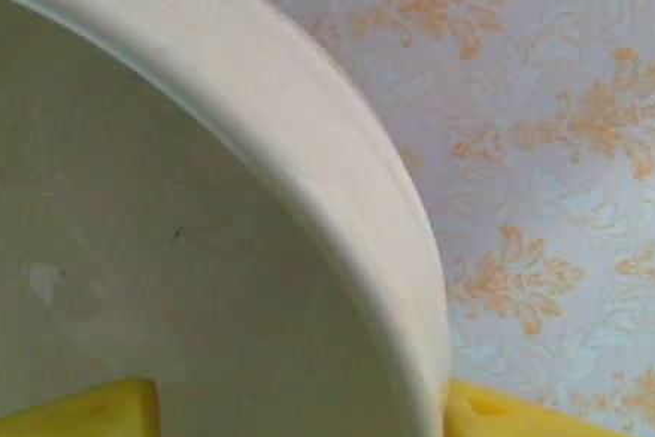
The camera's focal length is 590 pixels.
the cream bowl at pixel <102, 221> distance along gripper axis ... 39 mm
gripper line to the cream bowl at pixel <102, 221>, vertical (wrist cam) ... 12 mm up
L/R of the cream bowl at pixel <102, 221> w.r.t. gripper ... Left
